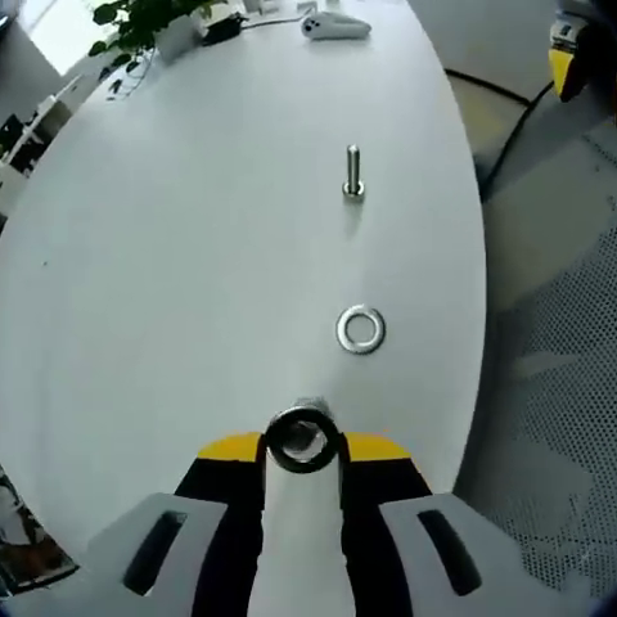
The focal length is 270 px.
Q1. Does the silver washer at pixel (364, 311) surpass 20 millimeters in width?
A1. Yes

